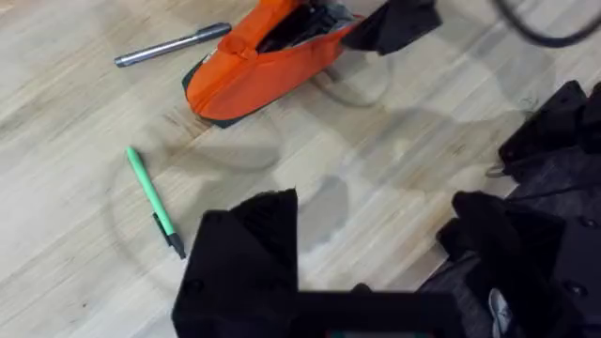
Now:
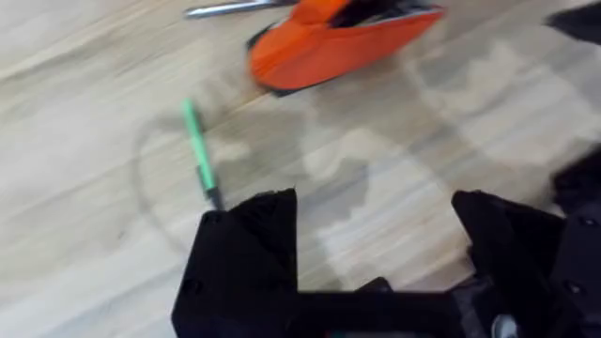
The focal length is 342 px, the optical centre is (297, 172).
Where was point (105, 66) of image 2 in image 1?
[38, 131]
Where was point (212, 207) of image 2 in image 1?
[176, 253]
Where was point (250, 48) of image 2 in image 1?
[185, 86]
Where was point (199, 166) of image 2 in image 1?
[155, 213]
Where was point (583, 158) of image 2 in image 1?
[521, 128]
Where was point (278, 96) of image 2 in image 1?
[224, 126]
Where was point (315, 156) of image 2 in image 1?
[273, 178]
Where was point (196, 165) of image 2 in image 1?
[153, 213]
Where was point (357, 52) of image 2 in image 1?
[290, 71]
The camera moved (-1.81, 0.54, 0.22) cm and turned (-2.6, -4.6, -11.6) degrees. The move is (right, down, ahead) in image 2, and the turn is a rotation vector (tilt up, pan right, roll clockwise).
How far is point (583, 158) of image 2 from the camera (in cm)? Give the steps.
In image 1: (521, 128)
Lens distortion: small
Corrected for the turn = (521, 128) rotated by (2.6, 4.6, 11.6) degrees = (570, 161)
Disparity in x = 570 − 583 = -13 px
Pixels from centre = 570 − 297 = 273 px
Depth = (focal length × move right − pixels from centre × move ahead) ÷ disparity = (342 × (-1.81) − 273 × 0.22) ÷ (-13) = (-619.02 − 60.06) ÷ (-13) = -679.08 ÷ (-13) = 52.2 cm
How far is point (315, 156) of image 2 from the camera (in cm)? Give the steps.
In image 1: (273, 178)
Lens distortion: small
Corrected for the turn = (273, 178) rotated by (2.6, 4.6, 11.6) degrees = (301, 160)
Disparity in x = 301 − 315 = -14 px
Pixels from centre = 301 − 297 = 4 px
Depth = (focal length × move right − pixels from centre × move ahead) ÷ disparity = (342 × (-1.81) − 4 × 0.22) ÷ (-14) = (-619.02 − 0.88) ÷ (-14) = -619.9 ÷ (-14) = 44.3 cm
